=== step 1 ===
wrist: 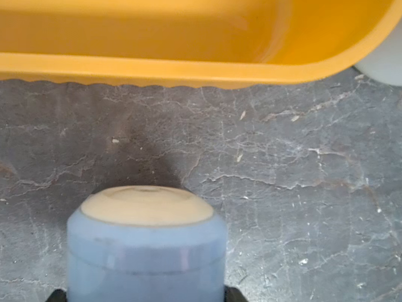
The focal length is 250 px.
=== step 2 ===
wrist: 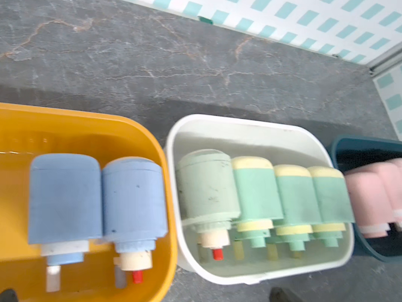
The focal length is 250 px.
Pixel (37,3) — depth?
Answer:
11.9 inches
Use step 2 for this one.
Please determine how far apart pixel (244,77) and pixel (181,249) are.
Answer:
13.0 inches
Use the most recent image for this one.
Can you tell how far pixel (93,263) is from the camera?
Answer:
9.0 inches
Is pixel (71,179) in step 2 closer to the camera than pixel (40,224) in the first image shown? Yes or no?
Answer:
no
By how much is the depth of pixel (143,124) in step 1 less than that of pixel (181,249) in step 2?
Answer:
2.9 inches
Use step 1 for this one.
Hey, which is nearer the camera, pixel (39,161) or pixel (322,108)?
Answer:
pixel (39,161)
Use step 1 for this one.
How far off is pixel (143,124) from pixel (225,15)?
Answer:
3.0 inches
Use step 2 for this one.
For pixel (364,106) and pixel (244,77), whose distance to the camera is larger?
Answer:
pixel (364,106)
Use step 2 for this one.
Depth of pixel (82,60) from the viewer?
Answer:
12.2 inches
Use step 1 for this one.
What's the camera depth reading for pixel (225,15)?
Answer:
6.3 inches
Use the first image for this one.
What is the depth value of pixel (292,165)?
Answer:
6.9 inches
